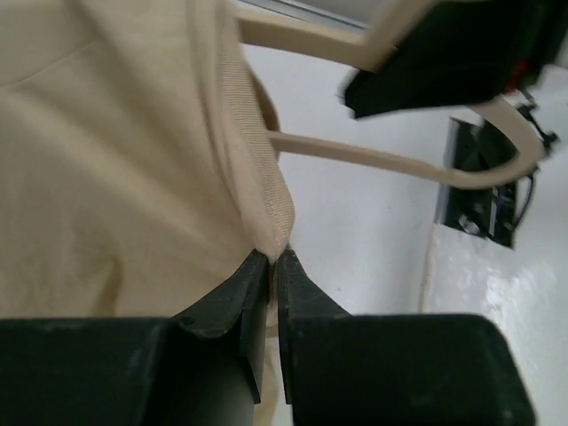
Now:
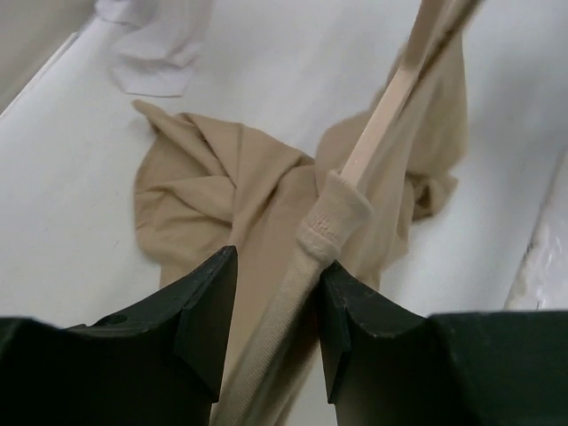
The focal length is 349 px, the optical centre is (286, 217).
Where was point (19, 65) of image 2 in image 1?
out of view
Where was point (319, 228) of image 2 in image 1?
moved
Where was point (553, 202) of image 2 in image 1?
[429, 280]
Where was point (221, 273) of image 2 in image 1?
on the gripper
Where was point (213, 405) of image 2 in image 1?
on the gripper
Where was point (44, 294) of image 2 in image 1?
out of view
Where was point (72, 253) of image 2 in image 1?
out of view
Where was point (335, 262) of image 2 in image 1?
on the gripper
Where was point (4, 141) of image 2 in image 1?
out of view
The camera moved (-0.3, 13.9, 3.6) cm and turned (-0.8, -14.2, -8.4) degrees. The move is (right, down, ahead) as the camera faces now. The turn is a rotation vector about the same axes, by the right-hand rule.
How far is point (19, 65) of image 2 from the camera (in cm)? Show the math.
Match in image 1: out of view, so can't triangulate
Estimated depth ≈ 51.6 cm
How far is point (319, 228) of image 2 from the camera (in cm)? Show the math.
Match in image 1: it moved, so can't triangulate
Estimated depth ≈ 11.3 cm
